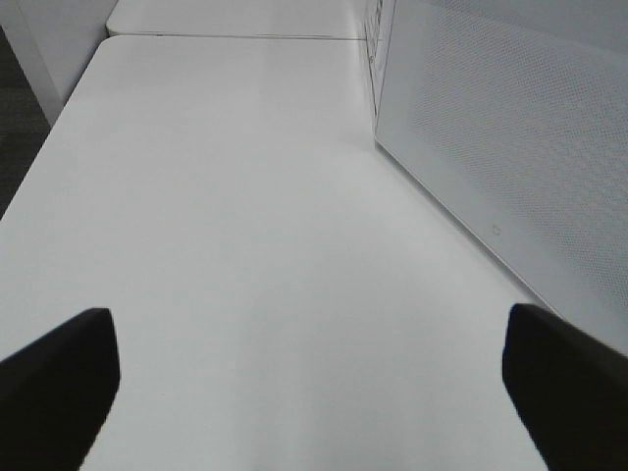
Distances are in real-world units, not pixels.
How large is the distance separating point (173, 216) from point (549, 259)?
0.318m

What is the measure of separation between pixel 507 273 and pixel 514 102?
5.70 inches

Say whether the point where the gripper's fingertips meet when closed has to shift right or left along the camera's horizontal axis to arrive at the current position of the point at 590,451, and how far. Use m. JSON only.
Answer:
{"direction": "right", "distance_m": 0.051}

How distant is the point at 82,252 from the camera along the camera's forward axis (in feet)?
1.361

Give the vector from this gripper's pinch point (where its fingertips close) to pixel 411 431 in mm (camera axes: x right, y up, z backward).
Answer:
(65, -111, -200)

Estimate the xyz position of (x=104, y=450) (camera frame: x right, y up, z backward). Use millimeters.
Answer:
(-132, -150, -311)

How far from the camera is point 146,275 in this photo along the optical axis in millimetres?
401

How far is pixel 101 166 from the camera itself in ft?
1.604

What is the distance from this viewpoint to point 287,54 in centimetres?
64.2

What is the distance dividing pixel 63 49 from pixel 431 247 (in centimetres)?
47.9

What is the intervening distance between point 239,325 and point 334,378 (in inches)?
3.22

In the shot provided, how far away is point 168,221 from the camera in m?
0.441

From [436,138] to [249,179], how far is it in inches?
7.17

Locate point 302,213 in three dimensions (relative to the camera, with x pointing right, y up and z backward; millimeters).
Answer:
(-9, 1, -450)

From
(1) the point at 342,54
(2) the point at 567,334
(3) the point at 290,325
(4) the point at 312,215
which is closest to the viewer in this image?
(2) the point at 567,334

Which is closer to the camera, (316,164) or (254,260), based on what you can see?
(254,260)

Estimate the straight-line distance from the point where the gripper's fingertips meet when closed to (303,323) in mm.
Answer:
258

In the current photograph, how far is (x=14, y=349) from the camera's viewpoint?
355 millimetres

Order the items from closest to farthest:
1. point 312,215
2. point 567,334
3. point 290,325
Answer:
1. point 567,334
2. point 290,325
3. point 312,215

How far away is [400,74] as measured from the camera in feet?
1.468

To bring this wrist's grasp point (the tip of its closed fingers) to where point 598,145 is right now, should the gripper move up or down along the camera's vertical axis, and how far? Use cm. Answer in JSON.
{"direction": "up", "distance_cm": 7.4}

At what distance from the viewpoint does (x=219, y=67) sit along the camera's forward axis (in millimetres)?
618

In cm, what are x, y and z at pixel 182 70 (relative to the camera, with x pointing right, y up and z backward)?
(-16.4, 18.1, -61.2)

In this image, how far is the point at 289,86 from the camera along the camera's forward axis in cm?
59.3

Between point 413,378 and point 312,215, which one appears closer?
point 413,378

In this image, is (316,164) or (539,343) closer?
(539,343)

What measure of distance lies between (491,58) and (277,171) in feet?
0.738
